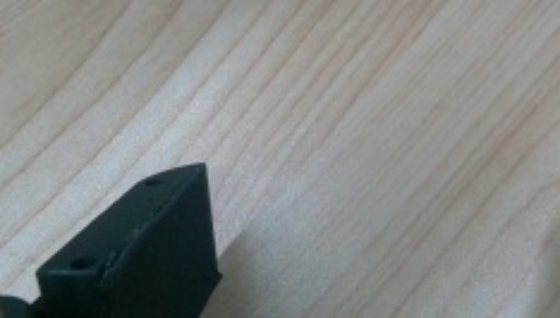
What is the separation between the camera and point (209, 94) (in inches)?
5.03

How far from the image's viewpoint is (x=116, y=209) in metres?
0.081

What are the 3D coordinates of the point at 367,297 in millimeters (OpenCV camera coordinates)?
(17, 27, 98)

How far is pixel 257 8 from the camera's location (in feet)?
0.457

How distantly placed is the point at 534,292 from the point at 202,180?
66 millimetres

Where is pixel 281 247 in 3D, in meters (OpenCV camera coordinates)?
(0.001, 0.018, 0.106)

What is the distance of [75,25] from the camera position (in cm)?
14.5

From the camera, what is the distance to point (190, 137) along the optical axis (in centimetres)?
12.2

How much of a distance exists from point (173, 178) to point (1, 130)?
0.202 ft

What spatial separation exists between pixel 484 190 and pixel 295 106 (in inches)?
1.85

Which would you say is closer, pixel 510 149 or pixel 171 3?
pixel 510 149

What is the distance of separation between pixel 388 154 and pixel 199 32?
0.193 feet

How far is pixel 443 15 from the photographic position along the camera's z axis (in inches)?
5.12

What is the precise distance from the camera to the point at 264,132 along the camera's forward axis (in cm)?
12.0

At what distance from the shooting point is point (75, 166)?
12.3 cm

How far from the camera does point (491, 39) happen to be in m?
0.124

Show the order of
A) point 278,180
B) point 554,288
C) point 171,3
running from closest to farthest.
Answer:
point 554,288
point 278,180
point 171,3

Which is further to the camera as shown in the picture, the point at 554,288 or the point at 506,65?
the point at 506,65

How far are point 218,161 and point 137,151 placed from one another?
0.062ft

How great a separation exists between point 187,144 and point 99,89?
0.028 metres

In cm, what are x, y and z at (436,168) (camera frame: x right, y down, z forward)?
(3.4, 0.2, 10.9)

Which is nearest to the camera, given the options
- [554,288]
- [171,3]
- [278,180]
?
[554,288]

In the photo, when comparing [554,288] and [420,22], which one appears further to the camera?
[420,22]
